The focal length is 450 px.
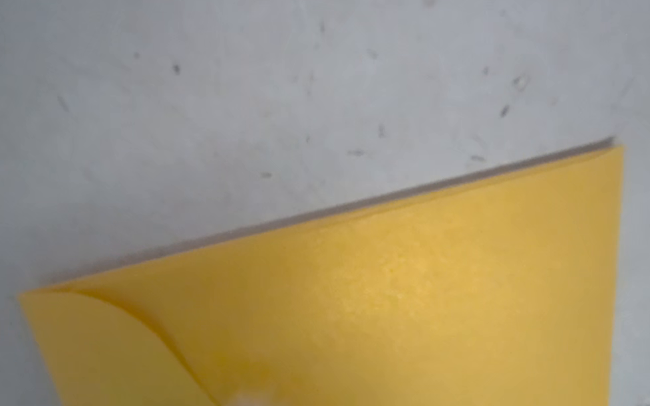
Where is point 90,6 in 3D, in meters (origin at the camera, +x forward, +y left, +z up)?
(0.066, 0.035, 0.027)

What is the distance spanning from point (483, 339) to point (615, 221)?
32 mm

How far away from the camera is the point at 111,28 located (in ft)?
0.220

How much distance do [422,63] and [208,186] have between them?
4.0 centimetres

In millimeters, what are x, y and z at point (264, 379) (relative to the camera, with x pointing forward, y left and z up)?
(84, 12, -32)

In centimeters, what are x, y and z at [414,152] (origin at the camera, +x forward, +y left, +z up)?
(8.3, -1.5, 0.8)

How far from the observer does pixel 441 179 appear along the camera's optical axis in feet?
0.279

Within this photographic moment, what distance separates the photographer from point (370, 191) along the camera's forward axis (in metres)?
0.082

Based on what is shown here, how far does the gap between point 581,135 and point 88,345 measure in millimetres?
96

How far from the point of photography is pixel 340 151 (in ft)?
0.261

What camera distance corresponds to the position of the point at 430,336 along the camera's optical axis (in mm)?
91

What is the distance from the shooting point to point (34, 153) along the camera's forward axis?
2.65 inches

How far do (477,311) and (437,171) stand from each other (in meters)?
0.028

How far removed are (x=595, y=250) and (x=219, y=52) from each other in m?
0.079

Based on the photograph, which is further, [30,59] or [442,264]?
[442,264]

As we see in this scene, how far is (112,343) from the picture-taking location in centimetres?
7.6

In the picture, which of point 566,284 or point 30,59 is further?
point 566,284

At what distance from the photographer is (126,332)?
0.076 metres

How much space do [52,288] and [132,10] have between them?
1.78 inches

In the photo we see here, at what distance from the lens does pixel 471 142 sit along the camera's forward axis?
0.085m
